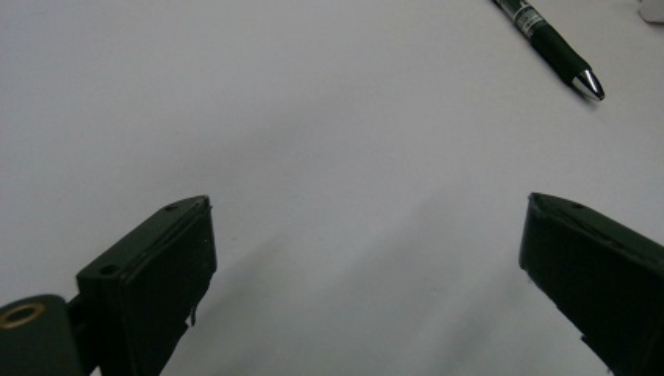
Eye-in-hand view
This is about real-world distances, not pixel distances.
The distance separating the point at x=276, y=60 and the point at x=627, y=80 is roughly 19.2 centimetres.
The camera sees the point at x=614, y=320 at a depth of 6.7 centimetres.
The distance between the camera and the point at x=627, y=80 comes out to 18.5 centimetres.
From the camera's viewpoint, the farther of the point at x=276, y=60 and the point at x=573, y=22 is the point at x=573, y=22.
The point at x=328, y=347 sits 10.7 centimetres from the camera.
